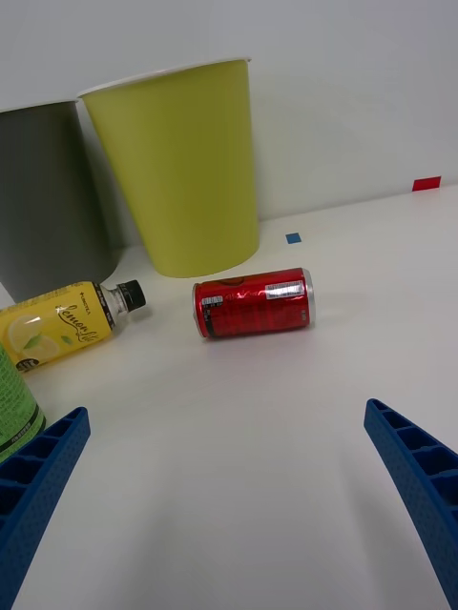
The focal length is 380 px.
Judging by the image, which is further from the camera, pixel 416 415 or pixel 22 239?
pixel 22 239

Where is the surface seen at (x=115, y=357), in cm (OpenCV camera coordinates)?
(-10.8, 5.0, 36.2)

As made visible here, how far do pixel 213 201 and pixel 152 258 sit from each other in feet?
0.429

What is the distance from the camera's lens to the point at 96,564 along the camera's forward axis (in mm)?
198

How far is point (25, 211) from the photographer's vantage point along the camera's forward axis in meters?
0.431

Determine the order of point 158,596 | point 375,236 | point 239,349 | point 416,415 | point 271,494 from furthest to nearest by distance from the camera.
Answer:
point 375,236, point 239,349, point 416,415, point 271,494, point 158,596

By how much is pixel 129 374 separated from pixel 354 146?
0.484m

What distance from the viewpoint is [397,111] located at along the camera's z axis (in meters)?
0.551

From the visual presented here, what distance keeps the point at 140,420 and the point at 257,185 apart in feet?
1.452

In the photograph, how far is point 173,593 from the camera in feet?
0.589

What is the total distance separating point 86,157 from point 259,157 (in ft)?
0.832

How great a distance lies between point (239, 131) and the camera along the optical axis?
16.65 inches

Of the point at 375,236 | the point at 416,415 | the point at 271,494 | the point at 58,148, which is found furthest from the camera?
the point at 375,236

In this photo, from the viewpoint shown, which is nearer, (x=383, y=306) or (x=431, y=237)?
(x=383, y=306)

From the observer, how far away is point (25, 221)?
43.6 cm

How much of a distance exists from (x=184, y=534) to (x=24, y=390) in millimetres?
153

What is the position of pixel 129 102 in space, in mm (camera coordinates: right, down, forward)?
(-97, -201, 367)

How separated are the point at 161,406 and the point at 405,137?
1.793 ft

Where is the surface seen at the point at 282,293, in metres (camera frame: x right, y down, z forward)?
(0.047, -0.011, 0.320)

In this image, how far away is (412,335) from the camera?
30.9cm

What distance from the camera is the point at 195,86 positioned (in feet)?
1.195

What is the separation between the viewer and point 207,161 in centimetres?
41.1

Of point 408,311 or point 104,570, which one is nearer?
point 104,570
